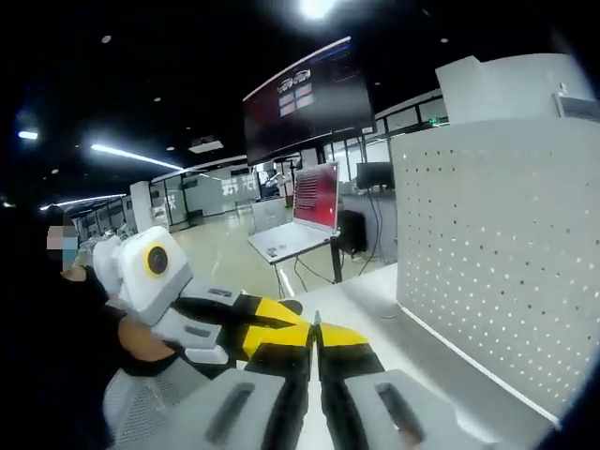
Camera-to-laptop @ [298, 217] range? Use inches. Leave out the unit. 35.1
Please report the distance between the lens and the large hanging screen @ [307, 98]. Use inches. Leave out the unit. 21.8
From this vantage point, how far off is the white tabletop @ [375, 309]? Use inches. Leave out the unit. 16.8
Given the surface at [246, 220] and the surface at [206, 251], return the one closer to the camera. surface at [206, 251]
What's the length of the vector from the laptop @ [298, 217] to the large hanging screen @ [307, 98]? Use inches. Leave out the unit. 20.1
